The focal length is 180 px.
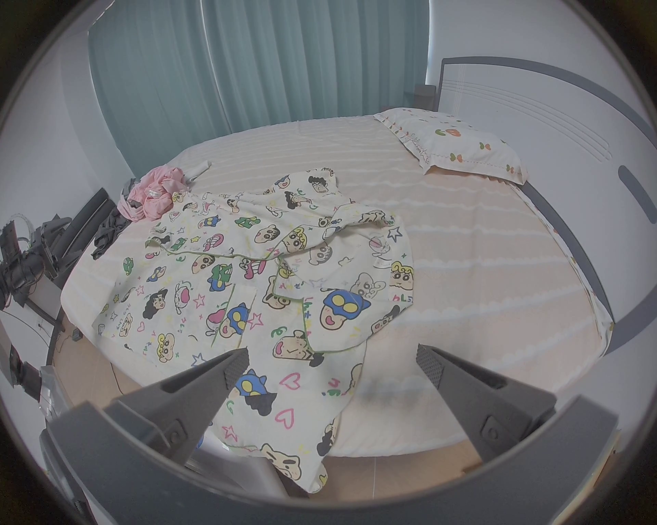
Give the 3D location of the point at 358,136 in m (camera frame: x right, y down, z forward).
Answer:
(0.124, -0.515, 0.623)

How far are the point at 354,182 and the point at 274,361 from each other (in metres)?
0.39

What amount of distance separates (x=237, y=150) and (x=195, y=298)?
0.79 metres

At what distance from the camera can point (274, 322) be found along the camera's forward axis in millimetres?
200

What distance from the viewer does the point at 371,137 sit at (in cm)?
60.2

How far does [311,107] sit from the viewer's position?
44.15 inches

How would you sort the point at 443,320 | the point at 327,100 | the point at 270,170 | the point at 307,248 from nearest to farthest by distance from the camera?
the point at 443,320 < the point at 307,248 < the point at 270,170 < the point at 327,100

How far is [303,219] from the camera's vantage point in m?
0.30

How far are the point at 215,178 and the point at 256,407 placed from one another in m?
0.66

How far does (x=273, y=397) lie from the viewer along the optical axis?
0.15m

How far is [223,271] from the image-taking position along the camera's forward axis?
0.844 feet

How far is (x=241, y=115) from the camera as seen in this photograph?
112.5 cm

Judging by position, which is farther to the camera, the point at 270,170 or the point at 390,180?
the point at 270,170

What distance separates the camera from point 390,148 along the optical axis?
520 millimetres

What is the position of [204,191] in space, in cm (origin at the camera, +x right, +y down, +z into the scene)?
(-38.7, -22.3, 46.0)

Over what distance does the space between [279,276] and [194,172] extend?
69.6cm

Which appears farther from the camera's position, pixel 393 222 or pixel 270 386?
pixel 393 222

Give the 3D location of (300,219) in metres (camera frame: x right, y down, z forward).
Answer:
(-0.049, -0.076, 0.302)

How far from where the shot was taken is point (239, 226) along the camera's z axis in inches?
12.35

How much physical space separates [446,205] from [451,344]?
0.28 meters

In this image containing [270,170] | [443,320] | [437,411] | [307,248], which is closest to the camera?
[437,411]

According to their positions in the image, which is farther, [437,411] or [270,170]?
[270,170]

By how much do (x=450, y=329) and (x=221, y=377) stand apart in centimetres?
23.0
